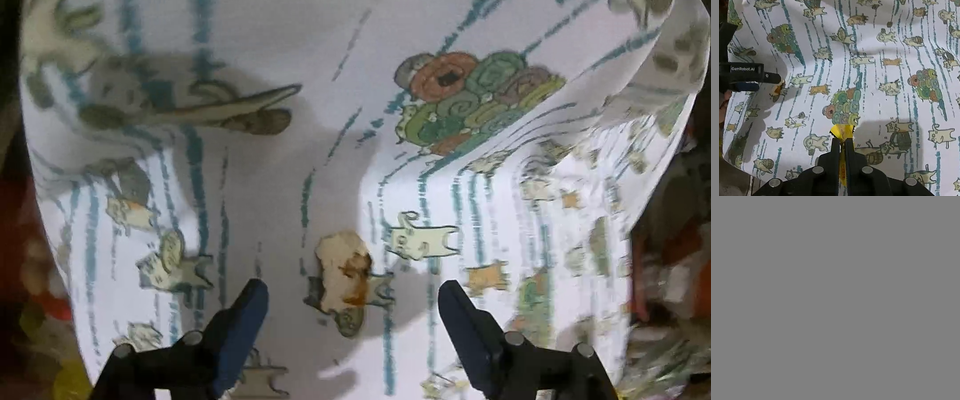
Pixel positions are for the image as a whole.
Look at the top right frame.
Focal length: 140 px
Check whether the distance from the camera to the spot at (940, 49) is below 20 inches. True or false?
True

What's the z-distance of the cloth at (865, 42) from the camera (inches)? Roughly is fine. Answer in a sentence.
The range from the camera to the cloth at (865, 42) is 11 inches.

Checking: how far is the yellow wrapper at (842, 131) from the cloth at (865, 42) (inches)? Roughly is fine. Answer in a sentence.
The distance from the yellow wrapper at (842, 131) to the cloth at (865, 42) is 8 inches.

